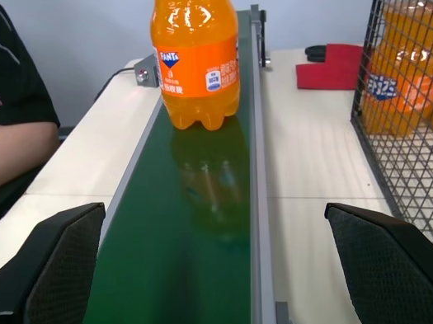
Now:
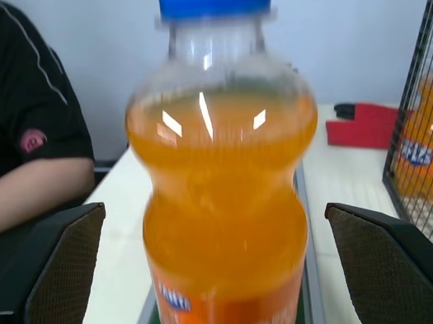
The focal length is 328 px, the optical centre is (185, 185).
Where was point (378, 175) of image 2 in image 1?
[347, 115]
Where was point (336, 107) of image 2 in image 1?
[307, 50]
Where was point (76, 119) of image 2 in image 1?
[32, 80]
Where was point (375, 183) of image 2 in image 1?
[344, 123]
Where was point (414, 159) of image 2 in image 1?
[379, 93]
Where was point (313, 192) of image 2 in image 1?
[280, 136]
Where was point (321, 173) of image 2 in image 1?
[288, 117]
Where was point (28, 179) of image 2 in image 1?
out of view
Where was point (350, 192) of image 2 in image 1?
[317, 134]
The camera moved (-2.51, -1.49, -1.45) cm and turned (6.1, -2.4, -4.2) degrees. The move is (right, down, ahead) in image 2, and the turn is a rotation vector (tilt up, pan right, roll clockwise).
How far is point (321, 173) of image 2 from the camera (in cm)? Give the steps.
Same point in image 1: (288, 117)
Lens distortion: small
Corrected for the turn = (288, 117) rotated by (-6.1, 2.4, 4.2) degrees = (305, 160)
Parallax in x = 305 − 321 = -16 px
Pixels from centre = 305 − 185 = 120 px
Depth = (focal length × move right − pixels from centre × move ahead) / parallax = (328 × (-2.51) − 120 × (-1.45)) / (-16) = (-823.28 − (-174)) / (-16) = -649.28 / (-16) = 40.6 cm
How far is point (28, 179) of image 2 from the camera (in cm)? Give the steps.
Same point in image 1: out of view, so can't triangulate
Depth by eye ≈ 50.9 cm
